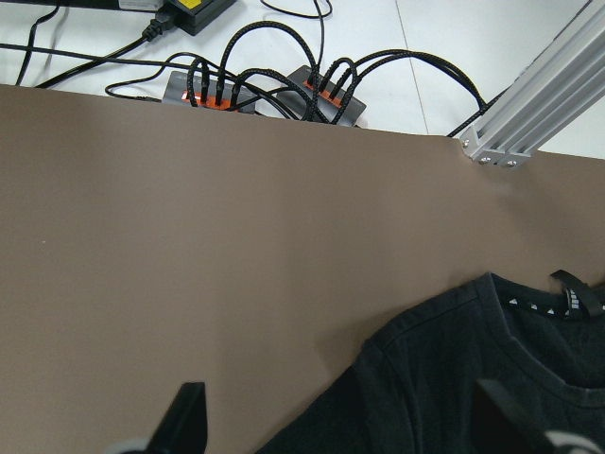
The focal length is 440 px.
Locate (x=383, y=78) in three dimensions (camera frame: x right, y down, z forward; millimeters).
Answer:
(105, -197, 574)

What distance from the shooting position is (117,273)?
0.293 meters

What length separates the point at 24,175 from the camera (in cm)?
30.2

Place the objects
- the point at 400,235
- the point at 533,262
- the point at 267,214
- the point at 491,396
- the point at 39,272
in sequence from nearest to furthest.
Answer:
the point at 491,396 < the point at 39,272 < the point at 267,214 < the point at 400,235 < the point at 533,262

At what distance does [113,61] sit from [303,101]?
7.89 inches

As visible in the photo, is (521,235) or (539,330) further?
(521,235)

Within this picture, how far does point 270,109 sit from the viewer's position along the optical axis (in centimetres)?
46.8

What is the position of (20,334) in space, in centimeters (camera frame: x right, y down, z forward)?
(-16.8, 6.2, 26.1)

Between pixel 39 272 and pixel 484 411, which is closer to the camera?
pixel 484 411

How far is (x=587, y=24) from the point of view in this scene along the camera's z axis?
0.320m

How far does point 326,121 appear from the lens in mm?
442

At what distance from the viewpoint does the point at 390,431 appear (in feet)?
0.964

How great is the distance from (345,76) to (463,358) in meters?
0.307

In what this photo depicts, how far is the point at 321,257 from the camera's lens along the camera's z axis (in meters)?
0.347

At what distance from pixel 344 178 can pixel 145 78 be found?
243 millimetres

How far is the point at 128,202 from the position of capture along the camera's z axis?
1.040ft

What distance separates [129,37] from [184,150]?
0.732 feet

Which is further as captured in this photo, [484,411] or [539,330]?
[539,330]

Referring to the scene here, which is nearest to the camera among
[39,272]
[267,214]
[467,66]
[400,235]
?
[39,272]

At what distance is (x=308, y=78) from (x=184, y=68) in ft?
0.441

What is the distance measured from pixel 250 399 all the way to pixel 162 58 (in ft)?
1.246

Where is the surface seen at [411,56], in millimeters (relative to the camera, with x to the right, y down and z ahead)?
(112, -177, 451)

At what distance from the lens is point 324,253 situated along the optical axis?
0.350 meters
